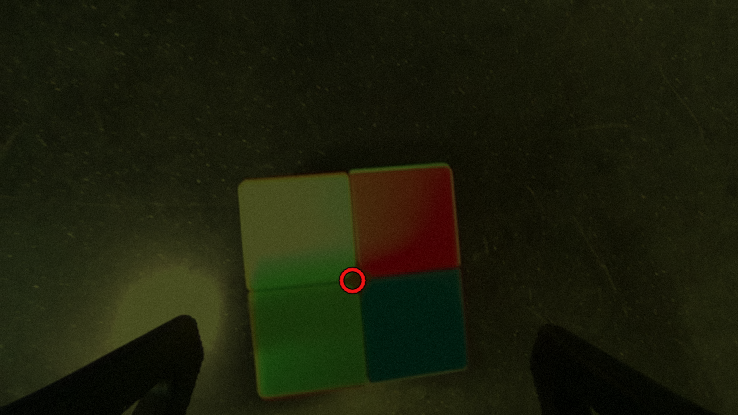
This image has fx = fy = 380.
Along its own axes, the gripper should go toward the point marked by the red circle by 0.00 meters left and 0.02 meters up.
